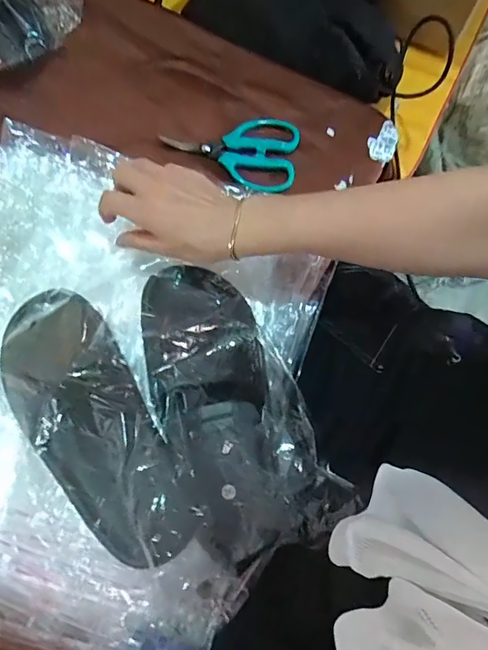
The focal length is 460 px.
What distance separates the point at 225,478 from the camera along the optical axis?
422 mm

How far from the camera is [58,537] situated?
0.419 meters

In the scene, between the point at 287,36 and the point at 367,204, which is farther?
the point at 287,36

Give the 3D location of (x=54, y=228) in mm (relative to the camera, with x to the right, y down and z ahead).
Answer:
(-194, -99, 476)

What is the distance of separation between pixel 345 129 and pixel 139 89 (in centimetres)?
25.0

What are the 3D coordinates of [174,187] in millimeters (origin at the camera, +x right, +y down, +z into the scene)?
(-60, -119, 405)

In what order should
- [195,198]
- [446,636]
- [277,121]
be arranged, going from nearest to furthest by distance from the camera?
[446,636], [195,198], [277,121]

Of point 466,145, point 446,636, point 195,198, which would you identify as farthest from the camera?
point 466,145

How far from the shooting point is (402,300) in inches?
18.63

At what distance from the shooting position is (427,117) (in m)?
0.615

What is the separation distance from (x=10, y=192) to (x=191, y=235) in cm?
21.6

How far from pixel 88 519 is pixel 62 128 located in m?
0.458

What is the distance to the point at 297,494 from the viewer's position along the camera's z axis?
0.421 m

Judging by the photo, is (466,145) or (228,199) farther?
(466,145)

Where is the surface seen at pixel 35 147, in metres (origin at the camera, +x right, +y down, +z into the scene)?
(-0.211, -0.179, 0.472)

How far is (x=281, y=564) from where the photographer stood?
1.510 ft

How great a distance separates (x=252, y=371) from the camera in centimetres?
40.0

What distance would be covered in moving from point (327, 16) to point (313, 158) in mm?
158

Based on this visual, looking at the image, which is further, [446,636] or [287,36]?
[287,36]

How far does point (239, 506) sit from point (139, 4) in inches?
23.14

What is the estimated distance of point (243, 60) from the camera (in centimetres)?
55.3

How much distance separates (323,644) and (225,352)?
29.2 centimetres

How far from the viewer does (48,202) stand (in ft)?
1.563
